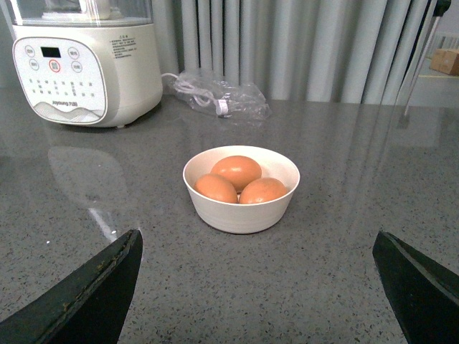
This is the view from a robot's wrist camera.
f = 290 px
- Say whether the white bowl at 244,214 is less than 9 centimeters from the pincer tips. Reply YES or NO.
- NO
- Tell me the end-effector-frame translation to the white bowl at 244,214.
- right: 0.5 centimeters, down: 8.5 centimeters and forward: 12.4 centimeters
